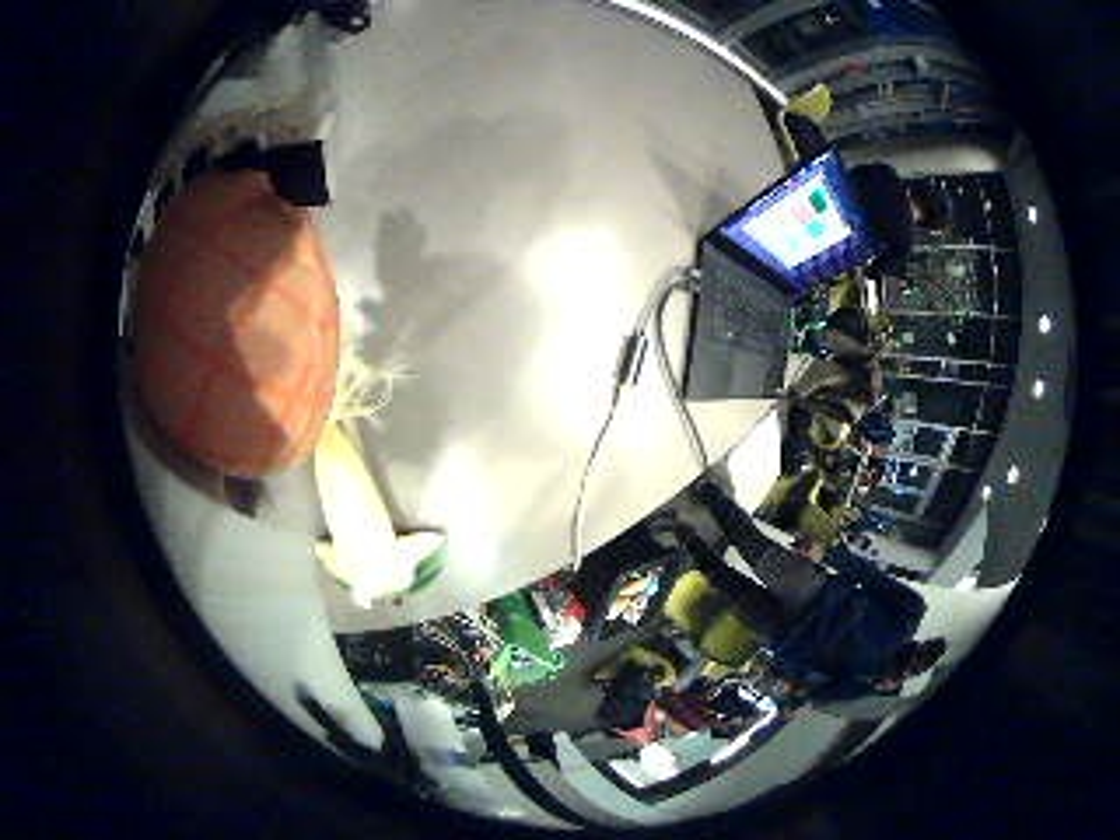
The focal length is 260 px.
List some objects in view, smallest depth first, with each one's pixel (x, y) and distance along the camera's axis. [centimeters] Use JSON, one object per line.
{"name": "white cable", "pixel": [635, 341], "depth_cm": 31.7}
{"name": "black laptop", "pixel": [806, 229], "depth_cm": 32.2}
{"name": "white cable", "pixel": [684, 414], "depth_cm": 38.5}

